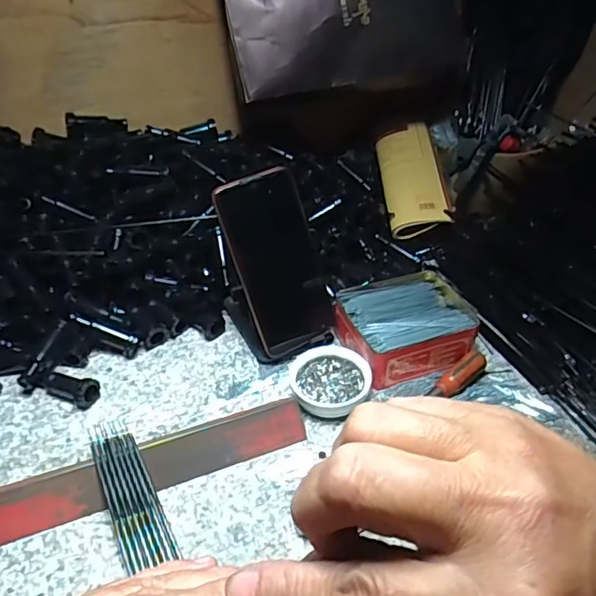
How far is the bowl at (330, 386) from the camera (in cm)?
50.5
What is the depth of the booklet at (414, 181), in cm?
72.9
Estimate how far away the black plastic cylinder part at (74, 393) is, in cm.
48.5
